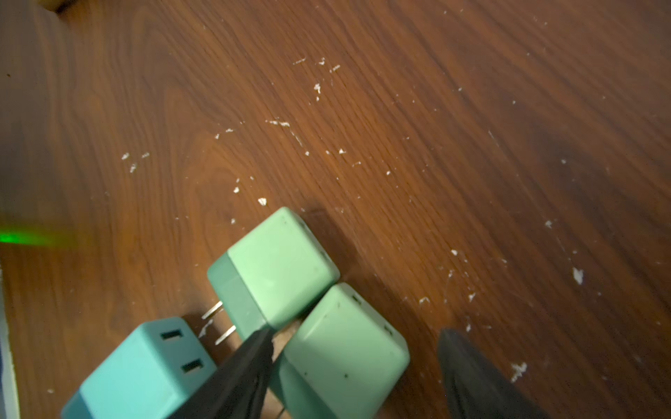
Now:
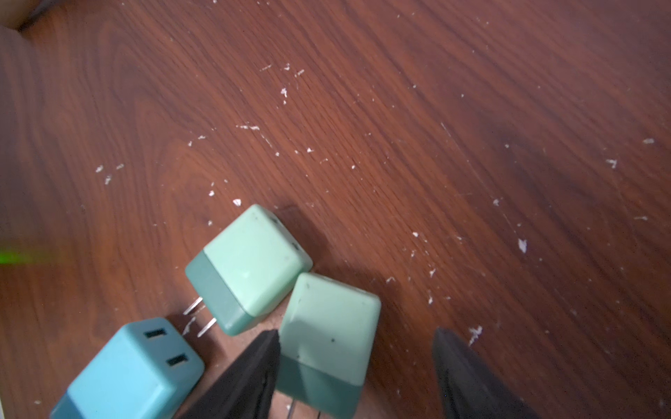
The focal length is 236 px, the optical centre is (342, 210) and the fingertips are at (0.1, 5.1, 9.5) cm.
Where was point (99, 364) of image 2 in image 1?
[113, 363]
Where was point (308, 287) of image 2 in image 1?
[338, 306]
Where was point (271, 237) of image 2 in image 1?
[299, 245]
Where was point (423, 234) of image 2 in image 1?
[463, 253]
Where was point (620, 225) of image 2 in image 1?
out of view
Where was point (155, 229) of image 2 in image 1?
[177, 223]
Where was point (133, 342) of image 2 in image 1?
[149, 343]
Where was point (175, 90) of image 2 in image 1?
[205, 80]
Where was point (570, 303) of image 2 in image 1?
[633, 348]
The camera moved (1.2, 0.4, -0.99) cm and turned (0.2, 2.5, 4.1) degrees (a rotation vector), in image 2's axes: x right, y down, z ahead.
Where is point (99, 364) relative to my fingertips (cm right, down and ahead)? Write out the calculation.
In image 1: (113, 363)
Lens distortion: small
With the camera's turn undone = (113, 363) rotated by (-0.2, -2.5, -4.1) degrees = (104, 388)
Shift in y = 388 - 364 = 24 px
Pixels from centre = 388 - 210 = 178 px
Depth = (focal length · move down - pixels from centre · move ahead) / shift = (236 · 0.4 - 178 · (-0.99)) / 24 = (94.4 - (-176.22)) / 24 = 270.62 / 24 = 11.3 cm
Right of the camera ≈ -11.7 cm
Down from the camera ≈ 6.9 cm
From the fingertips = (right, down, depth) - fingertips = (-11.7, 6.9, 11.3) - (0.1, 5.1, 9.5) = (-11.8, 1.8, 1.8) cm
Between the fingers? no
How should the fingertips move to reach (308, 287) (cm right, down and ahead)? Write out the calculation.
In image 1: (338, 306)
Lens distortion: small
With the camera's turn undone = (338, 306) rotated by (-0.2, -2.5, -4.1) degrees = (335, 307)
Shift in x = 335 - 308 = 27 px
Pixels from centre = 335 - 342 = -7 px
Depth = (focal length · move right - pixels from centre · move ahead) / shift = (236 · 1.2 - (-7) · (-0.99)) / 27 = (283.2 - 6.93) / 27 = 276.27 / 27 = 10.2 cm
Right of the camera ≈ -1.5 cm
Down from the camera ≈ 3.1 cm
From the fingertips = (right, down, depth) - fingertips = (-1.5, 3.1, 10.2) - (0.1, 5.1, 9.5) = (-1.6, -2.0, 0.7) cm
Between the fingers? maybe
